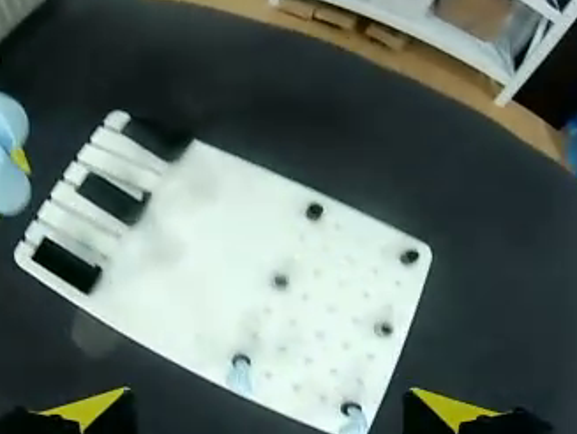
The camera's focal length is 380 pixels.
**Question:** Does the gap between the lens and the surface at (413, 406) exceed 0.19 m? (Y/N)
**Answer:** N

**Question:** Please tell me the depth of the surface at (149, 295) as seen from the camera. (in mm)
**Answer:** approximately 241 mm

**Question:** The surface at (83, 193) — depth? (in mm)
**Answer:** approximately 242 mm

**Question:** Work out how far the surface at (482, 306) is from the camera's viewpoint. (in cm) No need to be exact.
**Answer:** approximately 27 cm

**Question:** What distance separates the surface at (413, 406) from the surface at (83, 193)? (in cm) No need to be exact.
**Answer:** approximately 25 cm

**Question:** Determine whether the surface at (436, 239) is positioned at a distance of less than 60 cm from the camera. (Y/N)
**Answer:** Y

